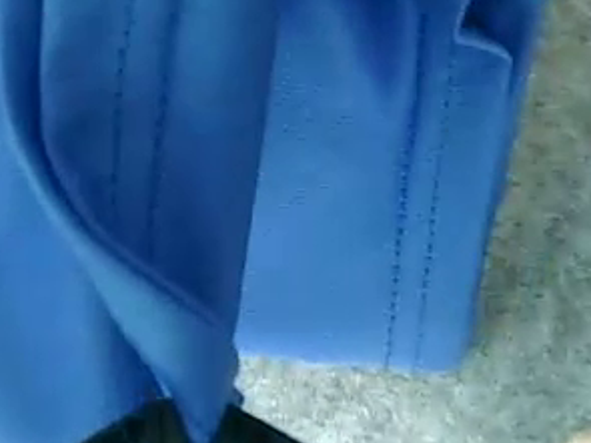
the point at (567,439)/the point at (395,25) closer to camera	The point at (395,25).
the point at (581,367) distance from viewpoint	200mm.
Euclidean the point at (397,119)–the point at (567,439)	85mm.
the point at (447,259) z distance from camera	191mm.
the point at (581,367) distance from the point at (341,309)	55mm.
